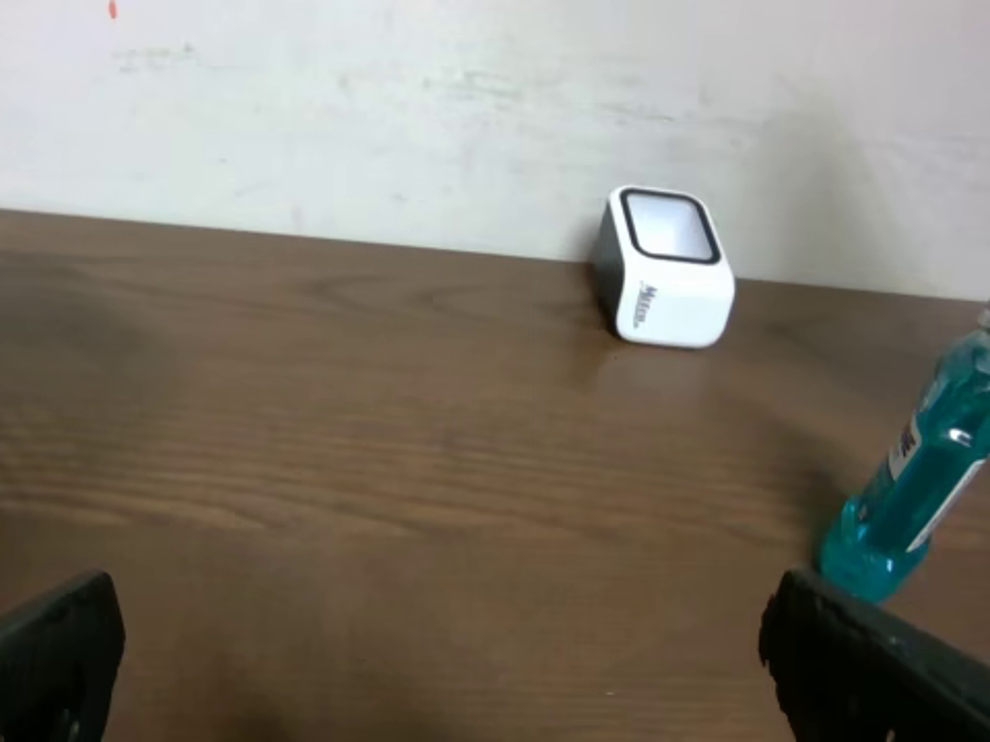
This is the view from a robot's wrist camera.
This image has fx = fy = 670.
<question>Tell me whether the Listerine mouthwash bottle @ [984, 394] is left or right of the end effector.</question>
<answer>right</answer>
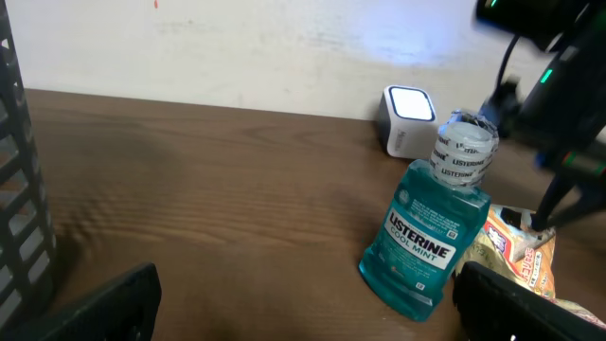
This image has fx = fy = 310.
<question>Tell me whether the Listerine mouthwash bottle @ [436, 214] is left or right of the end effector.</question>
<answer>right</answer>
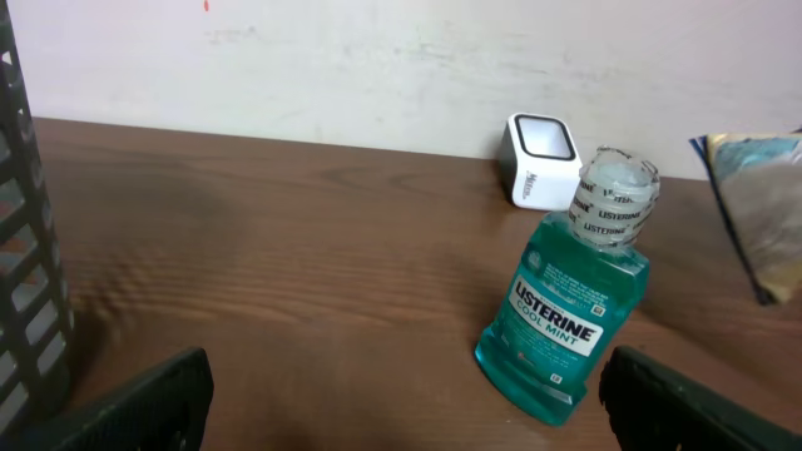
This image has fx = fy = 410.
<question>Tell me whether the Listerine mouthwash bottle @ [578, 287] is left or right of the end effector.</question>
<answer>right</answer>
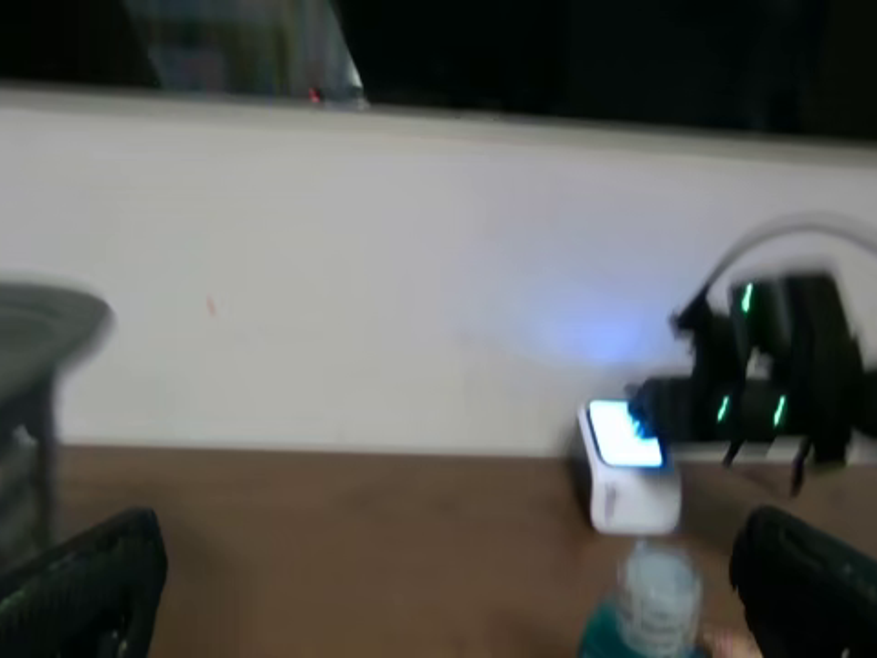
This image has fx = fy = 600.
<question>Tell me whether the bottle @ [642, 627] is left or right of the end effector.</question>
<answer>right</answer>
